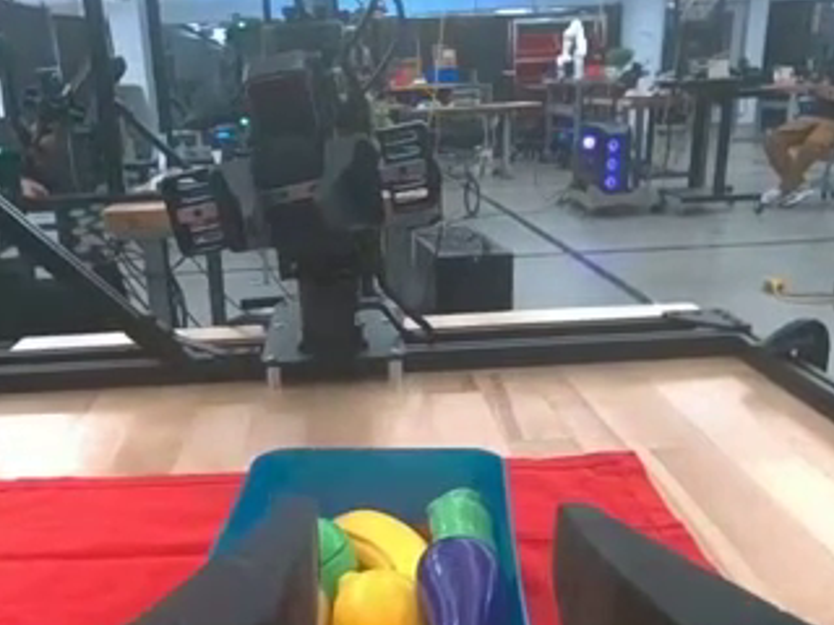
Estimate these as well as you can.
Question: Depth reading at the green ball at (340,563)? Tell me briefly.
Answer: Somewhere near 39.3 centimetres.

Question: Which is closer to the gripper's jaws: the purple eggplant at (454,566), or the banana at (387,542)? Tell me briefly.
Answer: That's the purple eggplant.

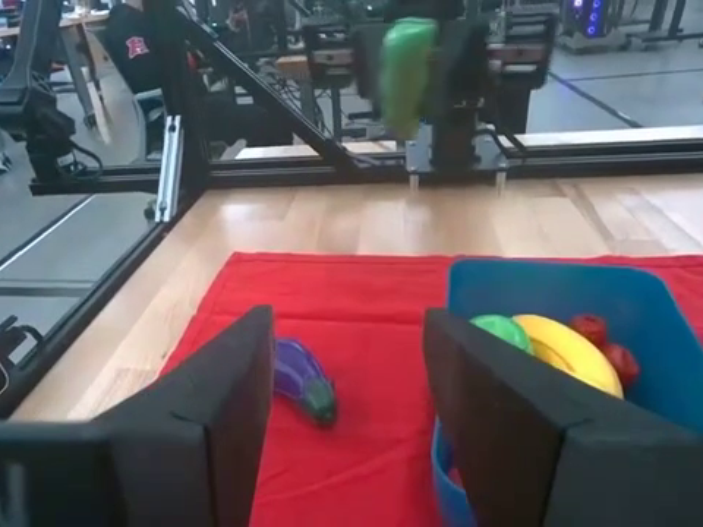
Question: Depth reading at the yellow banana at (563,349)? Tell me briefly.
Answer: Somewhere near 29.0 centimetres.

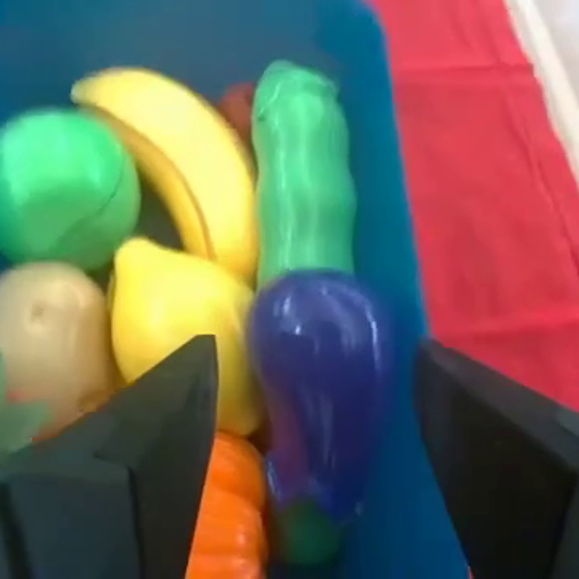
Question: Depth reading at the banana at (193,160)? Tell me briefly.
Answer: Somewhere near 16.4 centimetres.

